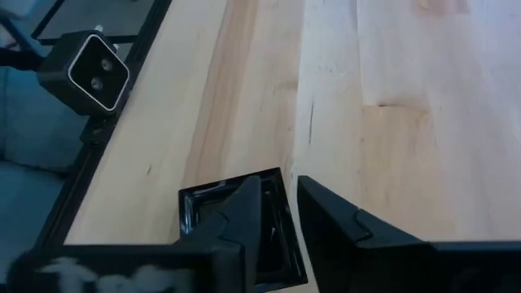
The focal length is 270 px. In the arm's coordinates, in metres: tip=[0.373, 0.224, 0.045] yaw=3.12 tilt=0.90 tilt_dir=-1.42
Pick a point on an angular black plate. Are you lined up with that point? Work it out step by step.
Angular black plate: at (281, 271)
Going straight down, the gripper lands at: (294, 216)
Offset right in the picture ≈ -0.007 m
Offset up in the picture ≈ -0.027 m
Picture right, in the arm's axes = (cos(yaw), sin(yaw)) = (cos(3.12), sin(3.12)) = (-1.000, 0.022)
Picture up, in the arm's axes = (-sin(yaw), cos(yaw)) = (-0.022, -1.000)
Move = offset right × picture right + offset up × picture up = -0.007 × (-1.000, 0.022) + (-0.027) × (-0.022, -1.000) = (0.008, 0.027) m
Goal = tip + move = (0.373, 0.224) + (0.008, 0.027) = (0.381, 0.251) m
Distance to move = √(0.008² + 0.027²) = 0.028 m
Lined up (within 0.02 m)? 0.028 ≥ 0.02, so no
